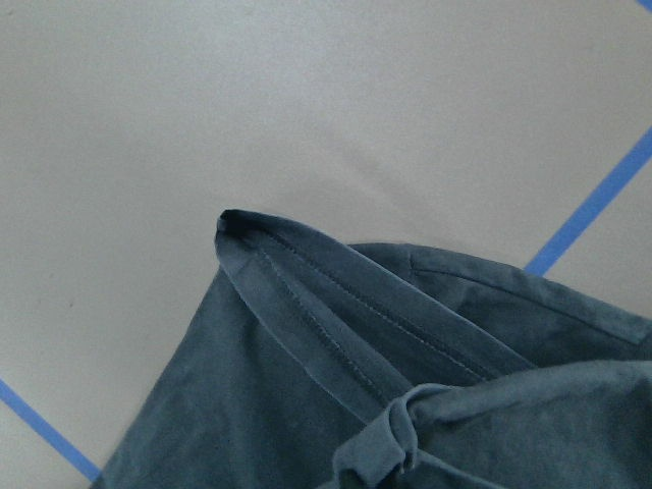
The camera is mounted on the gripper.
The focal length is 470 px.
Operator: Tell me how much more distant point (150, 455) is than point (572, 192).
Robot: roughly 3.6 centimetres
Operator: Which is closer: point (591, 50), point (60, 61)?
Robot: point (591, 50)
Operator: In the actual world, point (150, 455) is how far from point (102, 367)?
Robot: roughly 5.6 centimetres
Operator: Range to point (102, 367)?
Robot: roughly 26.4 centimetres
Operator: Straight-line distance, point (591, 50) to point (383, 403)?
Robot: roughly 19.5 centimetres
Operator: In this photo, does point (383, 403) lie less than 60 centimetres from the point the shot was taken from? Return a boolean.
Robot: true
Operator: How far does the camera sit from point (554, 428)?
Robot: roughly 21.9 centimetres
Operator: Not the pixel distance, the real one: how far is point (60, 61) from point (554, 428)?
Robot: roughly 31.7 centimetres
